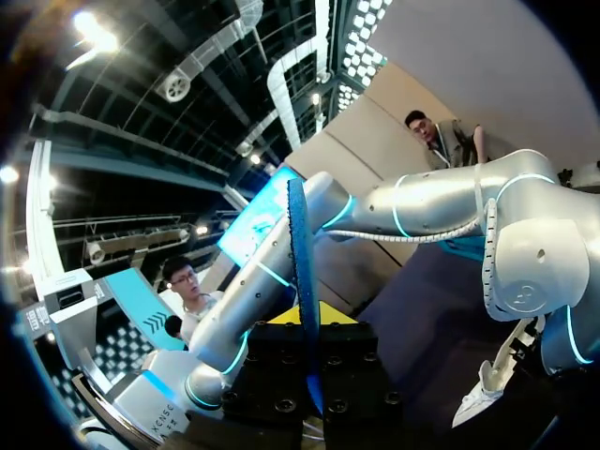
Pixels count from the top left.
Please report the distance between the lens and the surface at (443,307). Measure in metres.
0.52 m

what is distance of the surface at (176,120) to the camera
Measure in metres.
3.52 m

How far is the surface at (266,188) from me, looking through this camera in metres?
1.84 m

